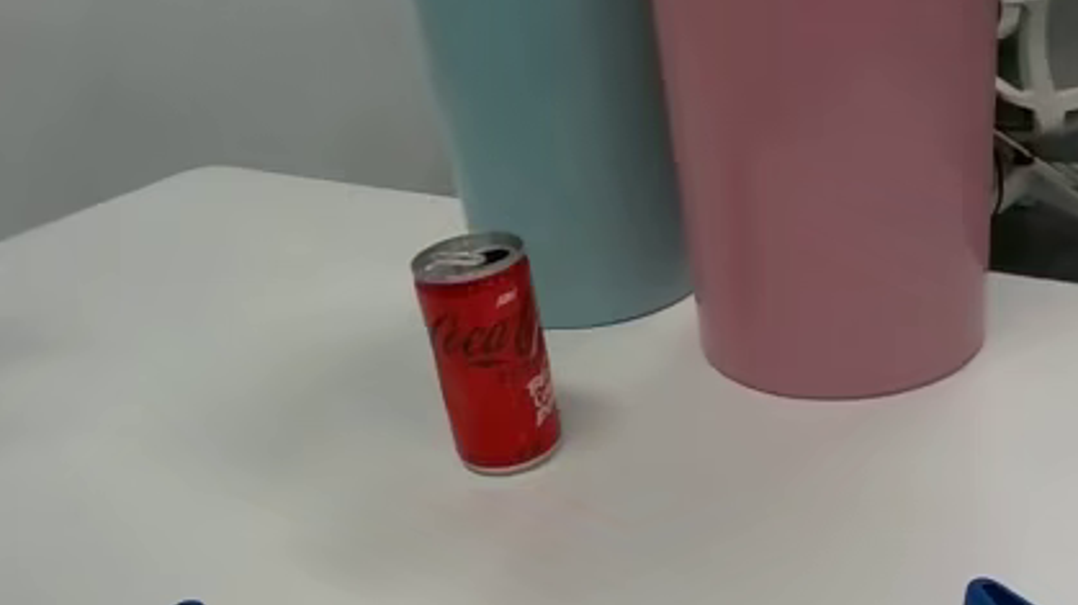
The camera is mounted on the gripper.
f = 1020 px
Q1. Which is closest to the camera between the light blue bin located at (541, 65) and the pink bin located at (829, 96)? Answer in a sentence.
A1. Measured from the camera, the closer of the light blue bin located at (541, 65) and the pink bin located at (829, 96) is the pink bin.

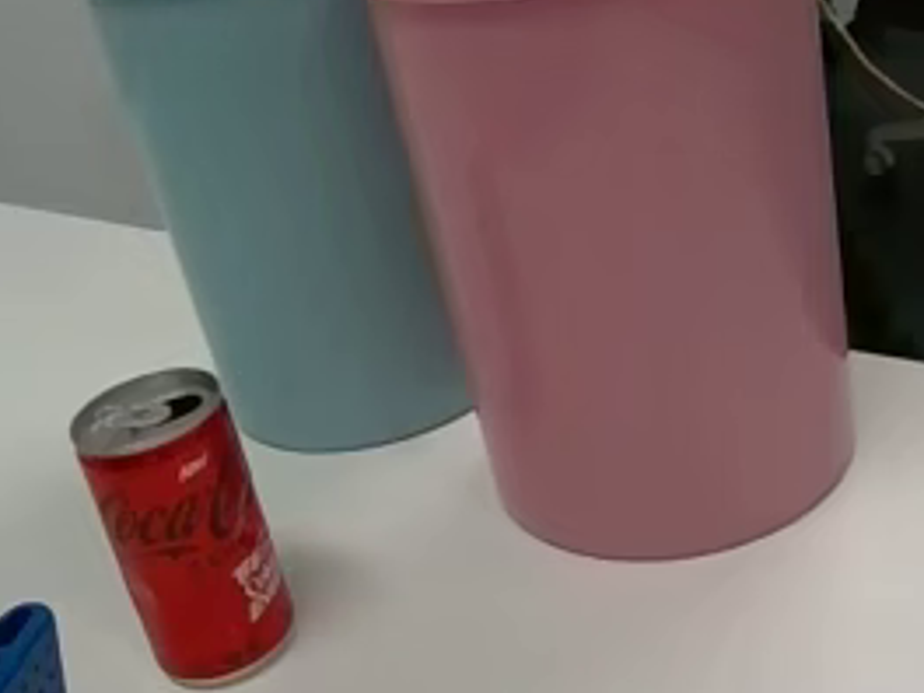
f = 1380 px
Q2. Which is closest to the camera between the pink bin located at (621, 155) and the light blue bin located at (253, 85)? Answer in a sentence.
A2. Measured from the camera, the closer of the pink bin located at (621, 155) and the light blue bin located at (253, 85) is the pink bin.

